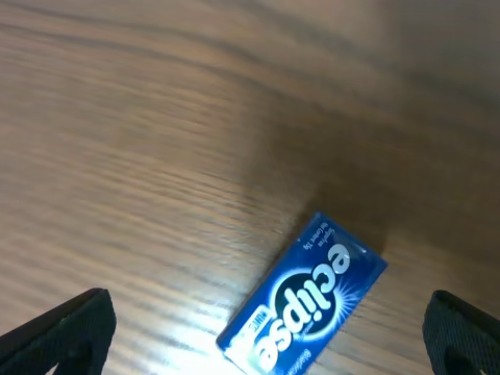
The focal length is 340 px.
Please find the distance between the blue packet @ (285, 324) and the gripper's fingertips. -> Measured at the fingertips, my distance to the blue packet is 6.0 cm.
